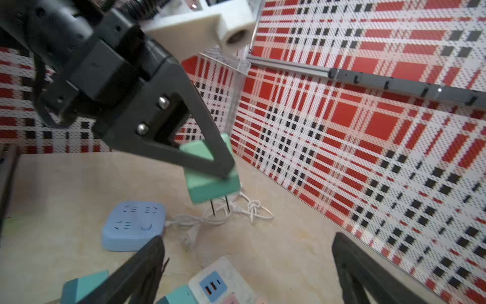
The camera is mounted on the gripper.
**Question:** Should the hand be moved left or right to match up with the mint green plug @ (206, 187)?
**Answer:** Left, I think.

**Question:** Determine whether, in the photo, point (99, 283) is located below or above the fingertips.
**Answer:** In the photo, point (99, 283) is below the fingertips.

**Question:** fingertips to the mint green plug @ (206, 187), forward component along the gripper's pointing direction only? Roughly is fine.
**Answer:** Around 0.04 metres to go.

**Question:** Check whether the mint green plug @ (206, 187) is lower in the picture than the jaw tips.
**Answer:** No.

